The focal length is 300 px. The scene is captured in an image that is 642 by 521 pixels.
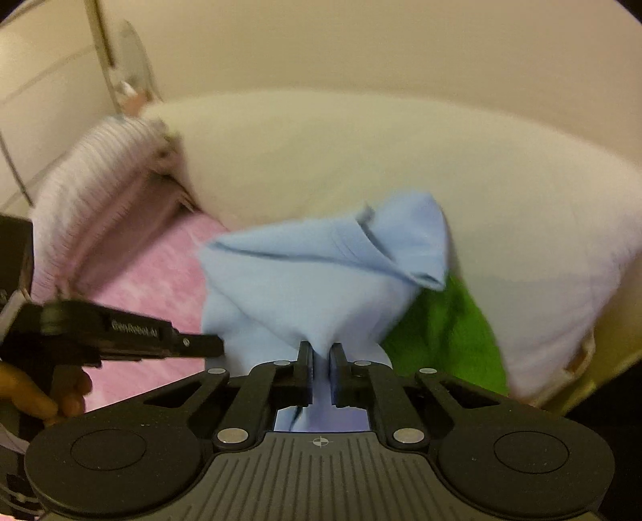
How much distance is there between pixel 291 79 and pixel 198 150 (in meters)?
0.268

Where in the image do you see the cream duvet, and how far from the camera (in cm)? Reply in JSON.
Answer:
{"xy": [401, 160], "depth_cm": 30.7}

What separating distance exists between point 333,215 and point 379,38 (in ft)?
1.029

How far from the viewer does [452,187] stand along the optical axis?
27.0cm

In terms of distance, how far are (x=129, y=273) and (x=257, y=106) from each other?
51.1cm

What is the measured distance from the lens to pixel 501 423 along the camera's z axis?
0.178 ft

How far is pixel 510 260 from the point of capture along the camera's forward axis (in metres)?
0.243

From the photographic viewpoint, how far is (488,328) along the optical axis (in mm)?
274

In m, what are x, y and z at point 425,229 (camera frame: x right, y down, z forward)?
(0.112, -0.044, 0.275)

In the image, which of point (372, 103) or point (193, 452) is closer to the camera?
point (193, 452)

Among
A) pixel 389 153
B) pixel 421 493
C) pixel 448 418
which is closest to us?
pixel 421 493

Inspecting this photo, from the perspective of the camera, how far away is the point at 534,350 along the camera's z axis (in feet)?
0.891

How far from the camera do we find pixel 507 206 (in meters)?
0.235

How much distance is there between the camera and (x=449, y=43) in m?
0.289

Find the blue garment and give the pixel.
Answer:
(313,289)

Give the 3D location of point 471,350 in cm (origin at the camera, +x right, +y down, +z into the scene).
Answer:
(16.7, 8.1, 27.0)

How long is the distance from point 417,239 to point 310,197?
0.612 ft

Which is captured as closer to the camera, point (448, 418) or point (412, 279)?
point (448, 418)

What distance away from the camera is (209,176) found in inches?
24.26

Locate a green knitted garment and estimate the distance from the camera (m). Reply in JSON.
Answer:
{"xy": [445, 341], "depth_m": 0.276}
